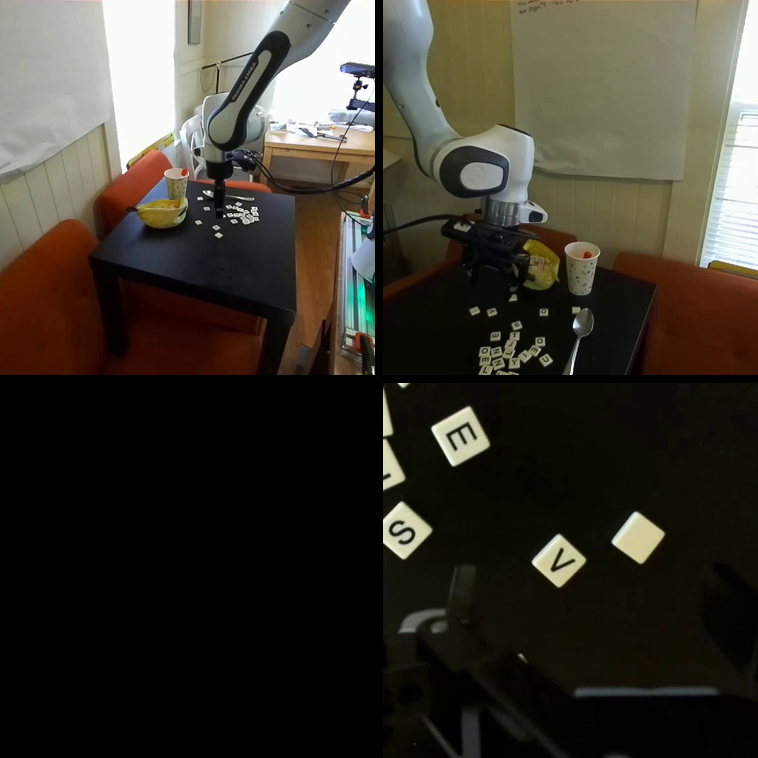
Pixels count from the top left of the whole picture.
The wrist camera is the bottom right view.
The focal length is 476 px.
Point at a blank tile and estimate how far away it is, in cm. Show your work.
Position in the image: (638, 537)
Endpoints: (625, 555), (651, 521)
Apparent size = √((651 − 625)² + (555 − 521)²) = 43 px
Real size ≈ 2.0 cm
Depth = focal length × real size / apparent size = 476 × 2.0 / 43 = 22.1 cm
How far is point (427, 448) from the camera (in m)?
0.202
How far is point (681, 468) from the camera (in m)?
0.221
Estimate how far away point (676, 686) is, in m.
0.254
